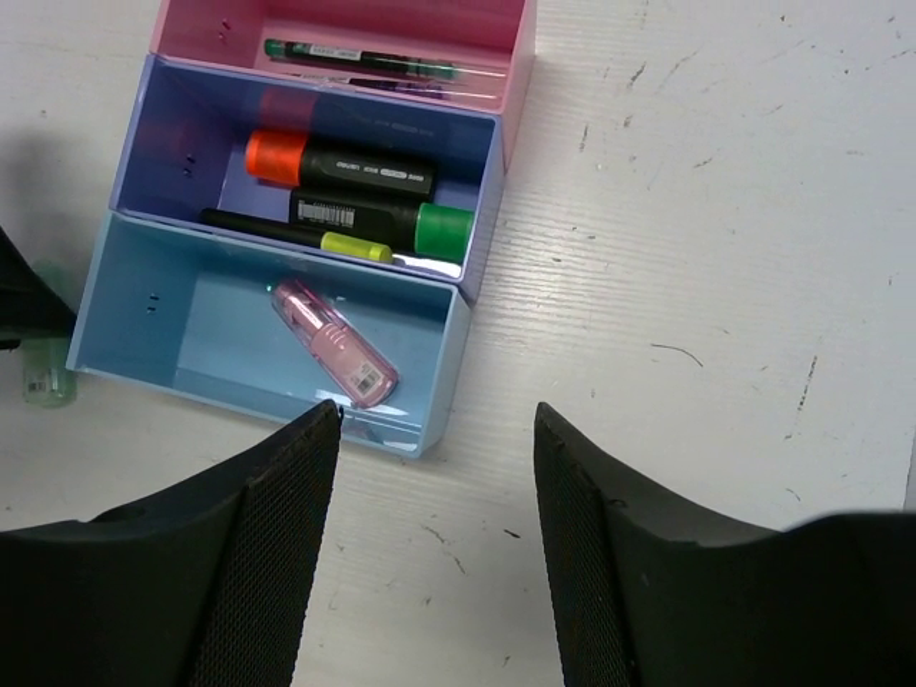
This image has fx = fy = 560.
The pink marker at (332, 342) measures 2.6 centimeters across.
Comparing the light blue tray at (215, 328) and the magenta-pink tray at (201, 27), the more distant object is the light blue tray.
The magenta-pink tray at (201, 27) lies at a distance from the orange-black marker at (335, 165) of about 9.1 centimeters.
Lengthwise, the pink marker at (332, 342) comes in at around 8.7 centimeters.
